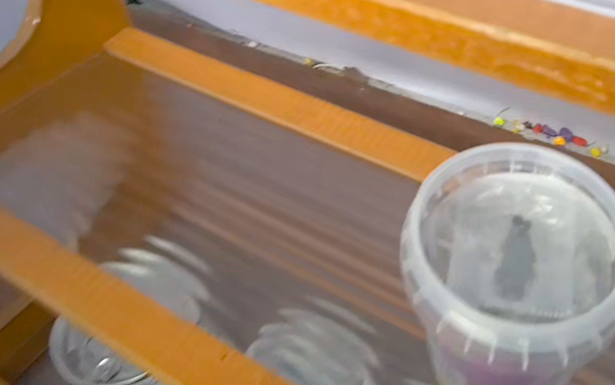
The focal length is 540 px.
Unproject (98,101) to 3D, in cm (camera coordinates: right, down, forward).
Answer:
(-11.0, -4.9, 32.9)

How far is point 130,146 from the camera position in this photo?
0.989 feet

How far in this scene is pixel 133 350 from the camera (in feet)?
0.713

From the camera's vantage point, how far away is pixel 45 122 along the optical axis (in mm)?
321

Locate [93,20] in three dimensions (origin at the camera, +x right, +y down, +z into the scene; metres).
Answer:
(-0.120, -0.096, 0.346)

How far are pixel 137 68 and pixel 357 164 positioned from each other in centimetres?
15.4

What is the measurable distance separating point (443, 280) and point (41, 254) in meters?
0.180

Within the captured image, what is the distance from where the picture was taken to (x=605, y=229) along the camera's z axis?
0.476 ft

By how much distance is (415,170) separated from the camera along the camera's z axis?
0.842ft

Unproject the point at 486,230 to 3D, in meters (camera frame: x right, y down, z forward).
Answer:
(0.054, 0.010, 0.154)

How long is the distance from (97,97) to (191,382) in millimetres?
185

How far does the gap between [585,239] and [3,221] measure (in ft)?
0.791

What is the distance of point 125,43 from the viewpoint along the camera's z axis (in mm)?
359

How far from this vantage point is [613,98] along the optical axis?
7.8cm

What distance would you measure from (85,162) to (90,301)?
0.286 ft

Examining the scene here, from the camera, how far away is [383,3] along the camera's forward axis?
9.7cm

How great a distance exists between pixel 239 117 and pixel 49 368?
214 millimetres

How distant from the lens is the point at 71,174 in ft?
0.964
